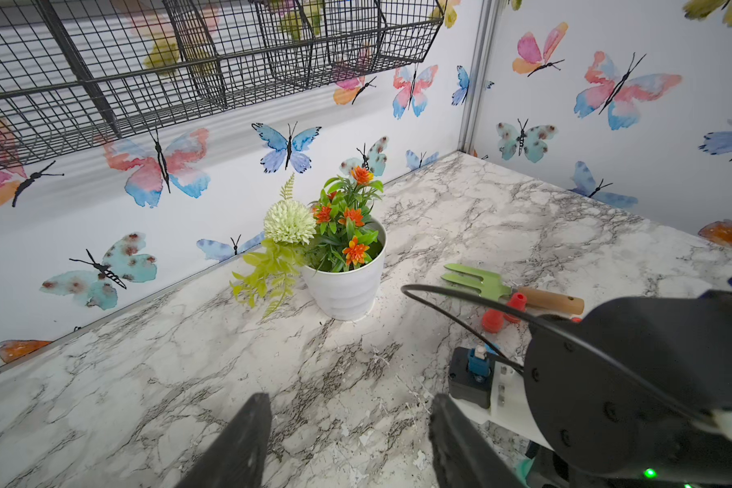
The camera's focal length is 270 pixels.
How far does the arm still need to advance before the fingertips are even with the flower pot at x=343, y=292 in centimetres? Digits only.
22.8
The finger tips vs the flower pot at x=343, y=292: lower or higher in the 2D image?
lower
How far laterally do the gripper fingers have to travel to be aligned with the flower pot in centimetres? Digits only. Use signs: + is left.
+0.3
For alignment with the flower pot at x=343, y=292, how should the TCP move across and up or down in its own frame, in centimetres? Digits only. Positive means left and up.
(+0.3, -11.7)
